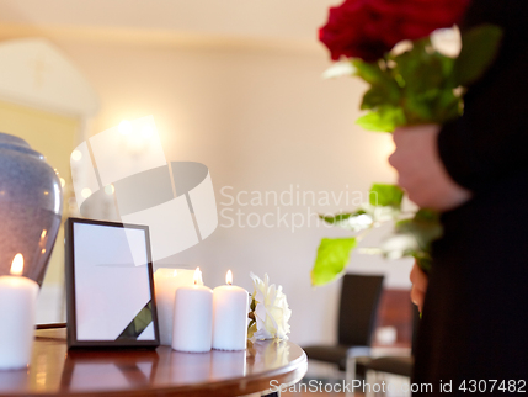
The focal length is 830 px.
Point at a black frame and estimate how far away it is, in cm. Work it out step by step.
Pixel: (73, 295)
Opposite edges: (84, 218), (116, 347)
Apparent size = √((116 − 84)² + (347 − 218)²) = 133 px
True size ≈ 17.3 cm
Depth = focal length × true size / apparent size = 830 × 17.3 / 133 = 108.0 cm
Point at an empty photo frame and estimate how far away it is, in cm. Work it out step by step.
Pixel: (110, 285)
Opposite edges: (99, 221), (118, 347)
Apparent size = √((118 − 99)² + (347 − 221)²) = 127 px
True size ≈ 17.7 cm
Depth = focal length × true size / apparent size = 830 × 17.7 / 127 = 115.7 cm
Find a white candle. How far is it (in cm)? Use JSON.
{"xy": [6, 321], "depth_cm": 95.3}
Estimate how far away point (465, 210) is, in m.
0.853
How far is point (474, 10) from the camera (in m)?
0.874
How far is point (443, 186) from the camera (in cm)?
85.6
